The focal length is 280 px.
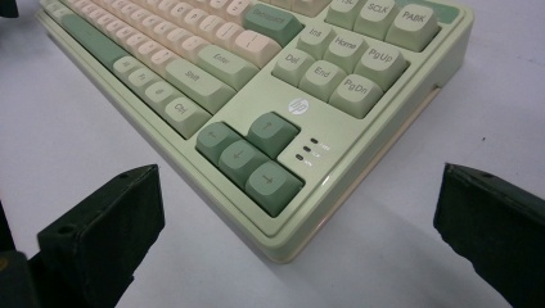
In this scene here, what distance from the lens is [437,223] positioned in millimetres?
86

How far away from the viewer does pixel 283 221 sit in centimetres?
10.6

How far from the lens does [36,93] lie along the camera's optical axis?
0.789 feet

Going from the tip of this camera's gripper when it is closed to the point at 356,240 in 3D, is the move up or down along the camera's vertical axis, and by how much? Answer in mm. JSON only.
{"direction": "down", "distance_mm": 28}

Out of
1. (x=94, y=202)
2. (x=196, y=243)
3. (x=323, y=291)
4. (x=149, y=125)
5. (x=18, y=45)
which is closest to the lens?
(x=94, y=202)

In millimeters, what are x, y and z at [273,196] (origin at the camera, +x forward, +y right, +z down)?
(106, 1, 16)

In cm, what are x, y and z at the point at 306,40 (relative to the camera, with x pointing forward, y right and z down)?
(14.2, 1.8, -5.9)

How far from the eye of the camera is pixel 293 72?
0.449ft

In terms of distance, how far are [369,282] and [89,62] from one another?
232 millimetres

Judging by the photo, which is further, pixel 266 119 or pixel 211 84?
pixel 211 84

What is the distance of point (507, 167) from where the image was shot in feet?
0.40

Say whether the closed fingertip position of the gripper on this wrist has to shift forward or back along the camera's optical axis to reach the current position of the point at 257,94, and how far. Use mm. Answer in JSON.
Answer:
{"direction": "forward", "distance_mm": 31}

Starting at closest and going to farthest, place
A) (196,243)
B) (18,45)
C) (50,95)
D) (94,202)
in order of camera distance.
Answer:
1. (94,202)
2. (196,243)
3. (50,95)
4. (18,45)

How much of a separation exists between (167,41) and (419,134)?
16.2cm

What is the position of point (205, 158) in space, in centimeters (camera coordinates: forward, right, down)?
(13.1, -3.1, 0.2)

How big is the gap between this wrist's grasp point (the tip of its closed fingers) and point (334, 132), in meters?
0.03

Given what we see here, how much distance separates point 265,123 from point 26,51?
315 mm

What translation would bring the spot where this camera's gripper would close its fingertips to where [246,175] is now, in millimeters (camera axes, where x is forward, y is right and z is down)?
(3, -19, 0)

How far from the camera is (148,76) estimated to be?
0.549 feet

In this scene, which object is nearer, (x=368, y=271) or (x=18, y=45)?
(x=368, y=271)

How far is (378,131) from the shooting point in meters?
0.12

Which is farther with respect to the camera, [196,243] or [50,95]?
[50,95]

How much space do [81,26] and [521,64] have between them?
30.8 cm

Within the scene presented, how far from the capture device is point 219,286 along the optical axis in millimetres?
120

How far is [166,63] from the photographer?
0.551ft

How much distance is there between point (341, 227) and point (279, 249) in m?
0.03
